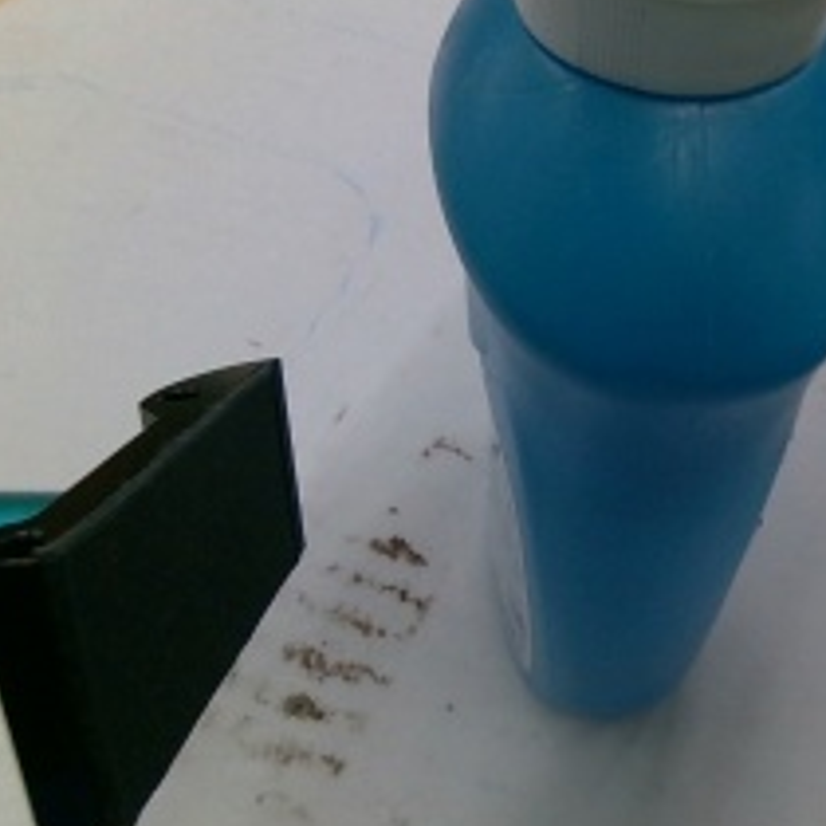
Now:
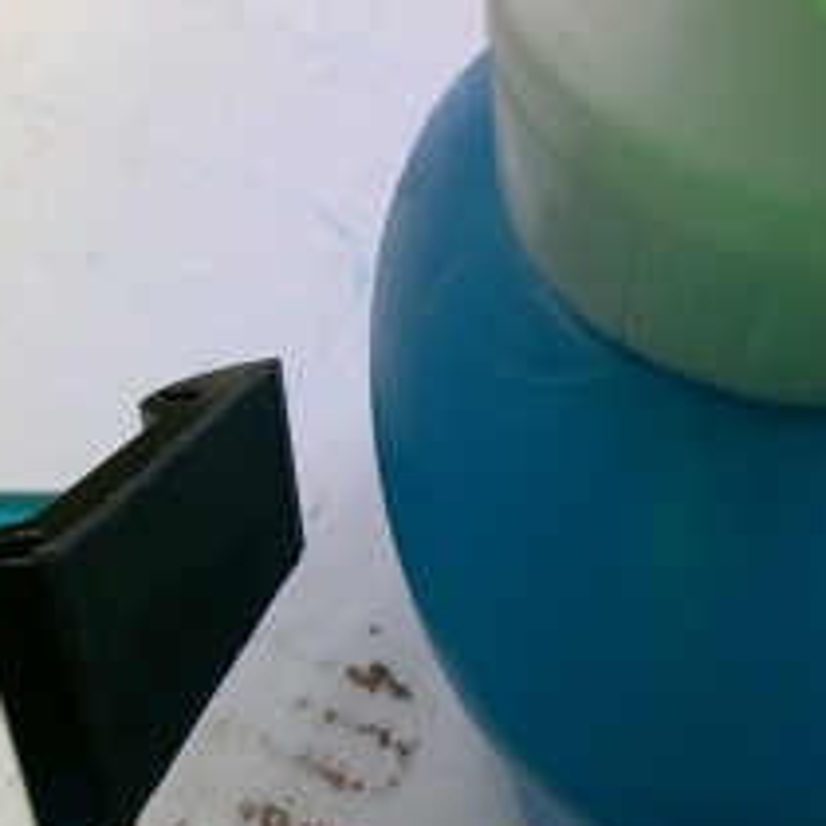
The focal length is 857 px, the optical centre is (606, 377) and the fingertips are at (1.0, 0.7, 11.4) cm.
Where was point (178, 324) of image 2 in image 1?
[214, 265]
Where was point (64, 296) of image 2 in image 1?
[111, 244]
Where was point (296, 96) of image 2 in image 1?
[311, 73]
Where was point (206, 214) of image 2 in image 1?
[235, 173]
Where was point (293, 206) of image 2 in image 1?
[312, 167]
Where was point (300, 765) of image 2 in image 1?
[333, 616]
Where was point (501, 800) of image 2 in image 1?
[504, 643]
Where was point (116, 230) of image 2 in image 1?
[155, 187]
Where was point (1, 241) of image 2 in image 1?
[54, 198]
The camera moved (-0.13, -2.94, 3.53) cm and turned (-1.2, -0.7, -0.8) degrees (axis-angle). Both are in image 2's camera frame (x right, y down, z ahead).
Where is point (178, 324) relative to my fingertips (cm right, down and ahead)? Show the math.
In image 1: (214, 265)
Lens distortion: small
With the camera's turn undone = (214, 265) rotated by (1.2, 0.7, 0.8) degrees = (227, 242)
Shift in y = 242 − 324 = -82 px
Pixels from centre = 242 − 377 = -135 px
Depth = (focal length × move down − pixels from centre × move ahead) ÷ shift = (857 × (-2.94) − (-135) × 3.53) ÷ (-82) = (-2519.58 − (-476.55)) ÷ (-82) = -2043.03 ÷ (-82) = 24.9 cm
Right of the camera = (x − centre x) × depth ÷ focal length = (178 − 606) × 24.9 ÷ 857 = -12.4 cm
Down from the camera = (y − centre y) × depth ÷ focal length = (324 − 377) × 24.9 ÷ 857 = -1.5 cm
From the fingertips = (right, down, depth) − fingertips = (-12.4, -1.5, 24.9) − (1.0, 0.7, 11.4) = (-13.4, -2.2, 13.5) cm
Between the fingers? no
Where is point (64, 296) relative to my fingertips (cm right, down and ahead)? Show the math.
In image 1: (111, 244)
Lens distortion: small
With the camera's turn undone = (111, 244) rotated by (1.2, 0.7, 0.8) degrees = (125, 220)
Shift in y = 220 − 296 = -76 px
Pixels from centre = 220 − 377 = -157 px
Depth = (focal length × move down − pixels from centre × move ahead) ÷ shift = (857 × (-2.94) − (-157) × 3.53) ÷ (-76) = (-2519.58 − (-554.21)) ÷ (-76) = -1965.37 ÷ (-76) = 25.9 cm
Right of the camera = (x − centre x) × depth ÷ focal length = (64 − 606) × 25.9 ÷ 857 = -16.4 cm
Down from the camera = (y − centre y) × depth ÷ focal length = (296 − 377) × 25.9 ÷ 857 = -2.4 cm
From the fingertips = (right, down, depth) − fingertips = (-16.4, -2.4, 25.9) − (1.0, 0.7, 11.4) = (-17.4, -3.1, 14.5) cm
Between the fingers? no
